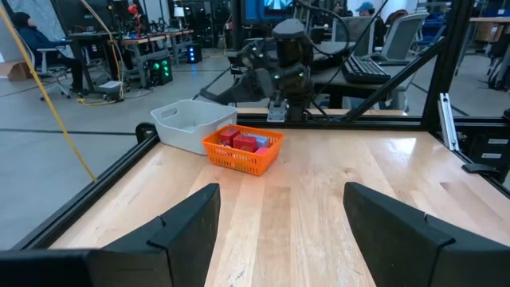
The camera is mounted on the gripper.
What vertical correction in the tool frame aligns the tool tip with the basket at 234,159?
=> down by 15.0 centimetres
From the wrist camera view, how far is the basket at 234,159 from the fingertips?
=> 42.3 centimetres
